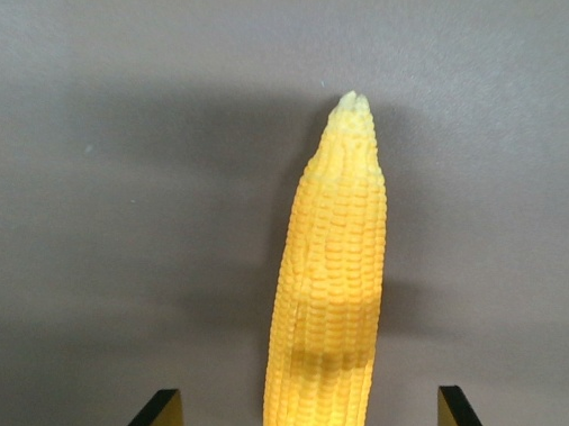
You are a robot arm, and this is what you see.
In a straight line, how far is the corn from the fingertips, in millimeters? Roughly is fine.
26 mm
